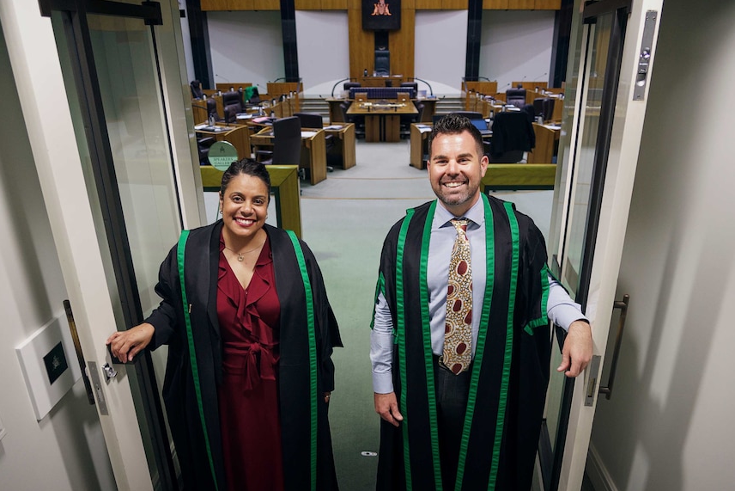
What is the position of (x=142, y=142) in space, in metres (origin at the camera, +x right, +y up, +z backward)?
(-0.83, 0.38, -1.85)

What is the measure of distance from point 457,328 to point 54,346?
3.87ft

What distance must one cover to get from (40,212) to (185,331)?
1.75 ft

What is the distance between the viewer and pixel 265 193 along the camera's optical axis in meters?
1.59

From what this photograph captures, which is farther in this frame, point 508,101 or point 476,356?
point 508,101

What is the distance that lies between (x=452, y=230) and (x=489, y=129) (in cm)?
685

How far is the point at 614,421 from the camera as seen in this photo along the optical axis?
1996 millimetres

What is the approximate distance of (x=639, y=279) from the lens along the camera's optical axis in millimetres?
1777

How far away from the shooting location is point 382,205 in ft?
19.9

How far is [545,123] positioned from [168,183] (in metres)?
7.23

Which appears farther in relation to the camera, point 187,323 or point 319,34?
point 319,34

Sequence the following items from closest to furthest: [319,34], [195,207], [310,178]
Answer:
[195,207] → [310,178] → [319,34]

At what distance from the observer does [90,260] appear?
1.25 m

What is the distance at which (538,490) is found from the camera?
2118 mm

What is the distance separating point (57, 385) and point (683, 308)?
1.87 metres

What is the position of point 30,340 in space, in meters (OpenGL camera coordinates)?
(-0.91, -0.26, -1.36)

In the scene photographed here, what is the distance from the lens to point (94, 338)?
4.23 feet

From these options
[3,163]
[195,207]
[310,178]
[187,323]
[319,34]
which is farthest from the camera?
[319,34]

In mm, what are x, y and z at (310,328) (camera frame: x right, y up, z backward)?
(-185, -270, -1628)

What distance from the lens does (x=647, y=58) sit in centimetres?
105

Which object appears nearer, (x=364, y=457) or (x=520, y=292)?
(x=520, y=292)

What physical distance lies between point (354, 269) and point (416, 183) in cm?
304

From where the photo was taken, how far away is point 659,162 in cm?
163
